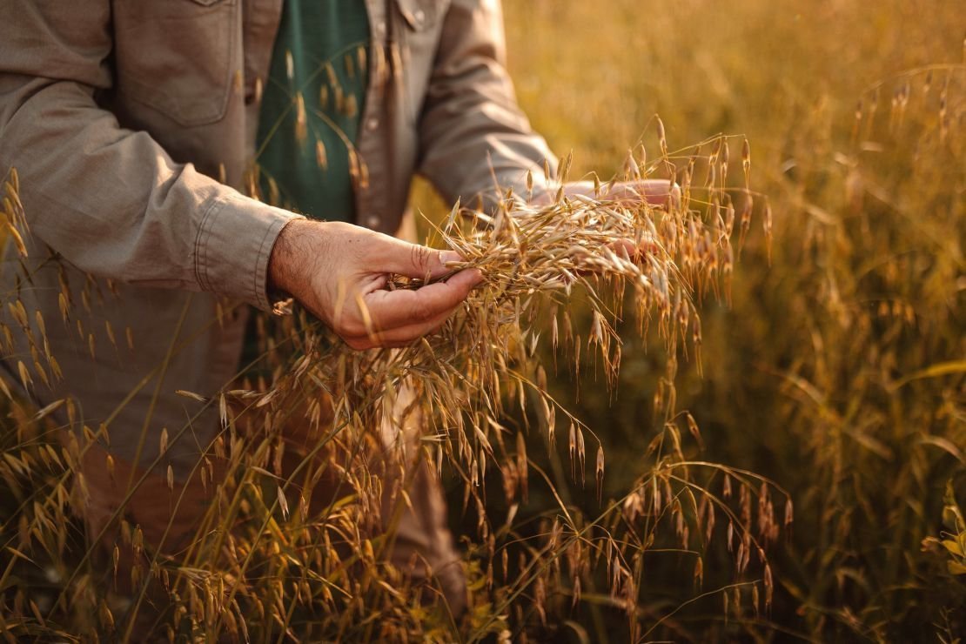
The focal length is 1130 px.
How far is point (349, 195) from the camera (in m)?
1.45
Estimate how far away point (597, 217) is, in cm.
101.0
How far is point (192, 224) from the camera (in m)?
1.10
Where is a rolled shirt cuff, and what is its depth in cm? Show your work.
Position in the image: (238, 247)
Edges: (229, 297), (247, 197)
Apparent span = sqrt((247 - 229)**2 + (297 - 197)**2) = 102 px
Real span ~ 9.8 cm
Distance from the camera = focal length * real span / apparent span = 1130 * 9.8 / 102 = 108.6 cm
